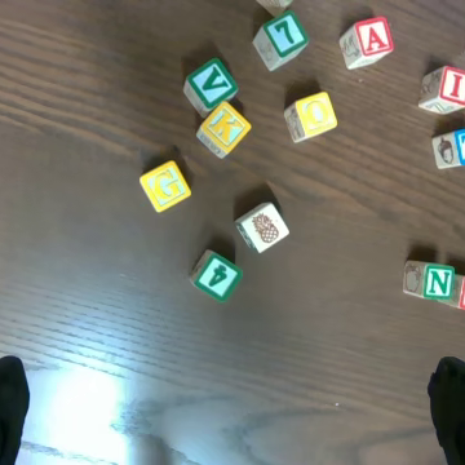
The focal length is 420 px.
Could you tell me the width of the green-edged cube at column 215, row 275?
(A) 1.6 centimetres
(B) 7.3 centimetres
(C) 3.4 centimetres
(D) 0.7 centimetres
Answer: C
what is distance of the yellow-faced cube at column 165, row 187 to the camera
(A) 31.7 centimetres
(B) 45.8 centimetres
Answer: A
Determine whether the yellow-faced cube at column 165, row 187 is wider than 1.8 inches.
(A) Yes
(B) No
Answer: B
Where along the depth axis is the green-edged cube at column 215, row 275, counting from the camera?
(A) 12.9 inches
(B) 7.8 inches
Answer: A
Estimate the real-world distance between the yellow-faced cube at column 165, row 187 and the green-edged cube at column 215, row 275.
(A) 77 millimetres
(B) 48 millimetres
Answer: A
